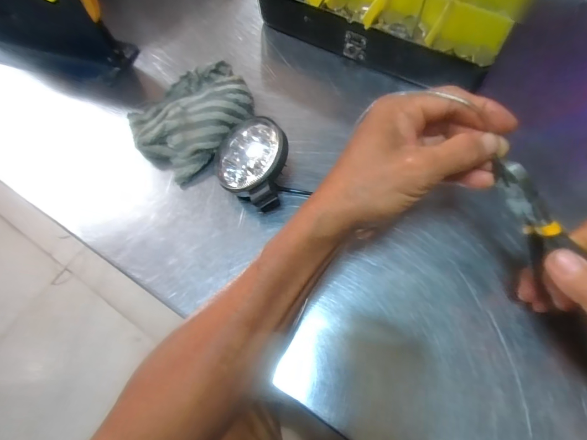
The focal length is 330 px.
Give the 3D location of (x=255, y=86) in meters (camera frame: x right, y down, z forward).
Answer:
(-0.047, -0.163, 0.404)

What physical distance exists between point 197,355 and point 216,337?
1.8 cm

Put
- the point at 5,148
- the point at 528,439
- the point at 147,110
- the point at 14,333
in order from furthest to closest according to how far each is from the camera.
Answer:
1. the point at 14,333
2. the point at 5,148
3. the point at 147,110
4. the point at 528,439

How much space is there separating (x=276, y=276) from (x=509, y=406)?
21.4 cm

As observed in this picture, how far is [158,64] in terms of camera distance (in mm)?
422

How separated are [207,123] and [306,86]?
14.2 cm

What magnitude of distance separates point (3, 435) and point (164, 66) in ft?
3.78

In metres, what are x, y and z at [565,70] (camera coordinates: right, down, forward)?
(0.323, -0.178, 0.393)

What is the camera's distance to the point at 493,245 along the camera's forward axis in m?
0.31

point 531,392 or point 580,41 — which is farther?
point 580,41

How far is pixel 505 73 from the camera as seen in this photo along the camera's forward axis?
0.40 metres

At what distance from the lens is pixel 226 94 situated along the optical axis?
0.35m

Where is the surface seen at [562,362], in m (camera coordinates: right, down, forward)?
(0.220, 0.117, 0.269)

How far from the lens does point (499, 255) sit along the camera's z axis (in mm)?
310

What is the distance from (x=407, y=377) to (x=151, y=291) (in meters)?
0.24

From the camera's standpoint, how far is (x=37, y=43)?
0.41 m

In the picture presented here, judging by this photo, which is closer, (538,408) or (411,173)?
(411,173)

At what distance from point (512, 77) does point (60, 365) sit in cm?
133.3

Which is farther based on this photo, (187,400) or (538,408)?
(538,408)

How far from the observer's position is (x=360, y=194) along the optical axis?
0.21 metres

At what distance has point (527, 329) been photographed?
0.920 ft

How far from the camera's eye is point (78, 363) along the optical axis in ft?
3.44

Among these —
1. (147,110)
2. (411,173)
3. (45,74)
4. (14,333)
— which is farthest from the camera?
(14,333)
